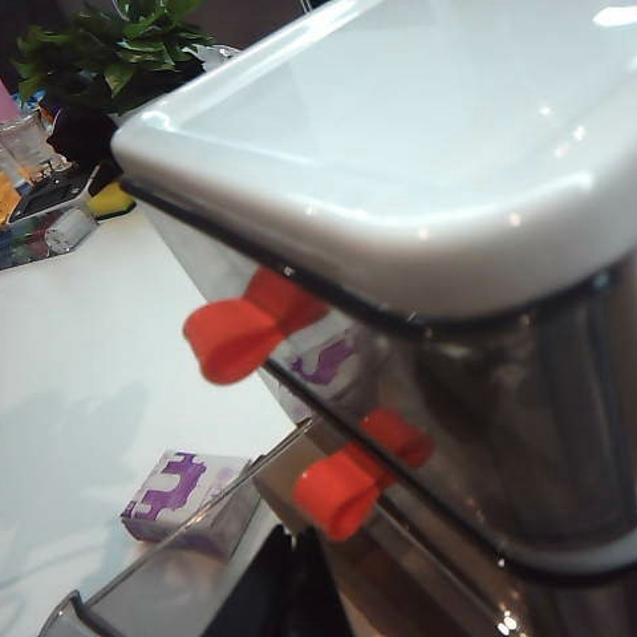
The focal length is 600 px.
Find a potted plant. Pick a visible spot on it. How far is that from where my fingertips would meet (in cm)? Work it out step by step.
Where the fingertips would meet: pixel (296, 551), depth ≈ 9.6 cm
Potted plant: pixel (125, 56), depth ≈ 76.7 cm
Ahead = object depth − fingertip depth = 76.7 − 9.6 = 67.1 cm
Right of the fingertips ≈ -27.8 cm
Down from the fingertips ≈ -36.6 cm
Distance = √(ahead² + right² + down²) = √(67.1² + (-27.8)² + (-36.6)²) = 81.3 cm
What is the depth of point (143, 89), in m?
0.798
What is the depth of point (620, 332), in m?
0.063
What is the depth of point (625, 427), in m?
0.071
